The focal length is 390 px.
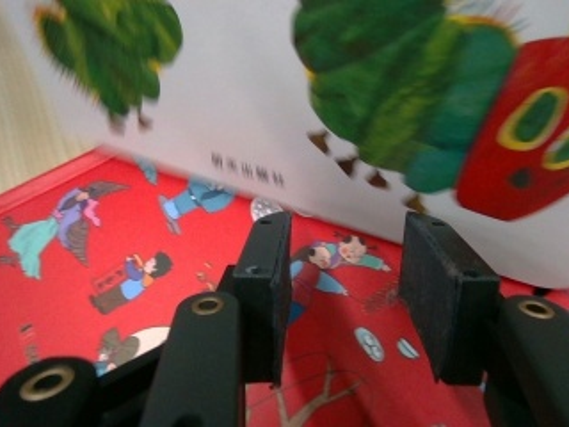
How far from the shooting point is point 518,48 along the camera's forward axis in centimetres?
7.0

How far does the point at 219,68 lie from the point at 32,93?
0.137 metres

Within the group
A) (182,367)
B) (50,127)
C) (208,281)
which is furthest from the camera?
(50,127)

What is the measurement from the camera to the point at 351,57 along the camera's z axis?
8.4 cm

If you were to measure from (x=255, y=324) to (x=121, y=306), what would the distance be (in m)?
0.067

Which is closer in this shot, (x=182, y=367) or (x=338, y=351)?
(x=182, y=367)

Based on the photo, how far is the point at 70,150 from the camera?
165mm

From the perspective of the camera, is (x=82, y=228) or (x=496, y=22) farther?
(x=82, y=228)

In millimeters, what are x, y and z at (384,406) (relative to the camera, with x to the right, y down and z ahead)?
(25, 47, 93)

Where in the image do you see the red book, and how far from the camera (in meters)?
[66,267], 0.127 meters

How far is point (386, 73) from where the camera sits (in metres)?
0.083

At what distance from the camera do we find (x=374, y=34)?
0.079 meters

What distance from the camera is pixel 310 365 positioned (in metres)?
0.100

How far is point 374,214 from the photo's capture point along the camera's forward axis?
107mm

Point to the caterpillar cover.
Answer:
(288, 107)

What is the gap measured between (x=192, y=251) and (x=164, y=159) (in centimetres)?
3.3

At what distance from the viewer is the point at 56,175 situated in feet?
0.493

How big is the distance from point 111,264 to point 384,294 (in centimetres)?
8.5

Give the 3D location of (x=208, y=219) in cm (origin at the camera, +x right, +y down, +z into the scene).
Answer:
(-2.4, 0.2, 12.8)
